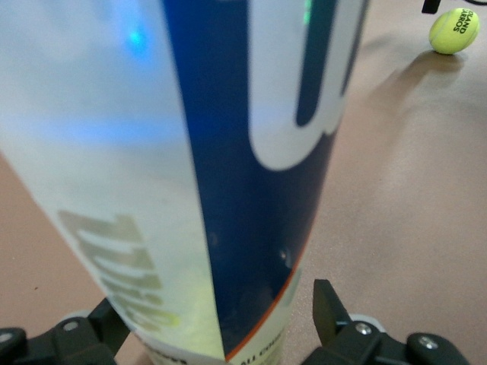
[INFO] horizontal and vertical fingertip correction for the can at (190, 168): Left: 0.00 m / up: 0.07 m
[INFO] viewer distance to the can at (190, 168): 0.07 m
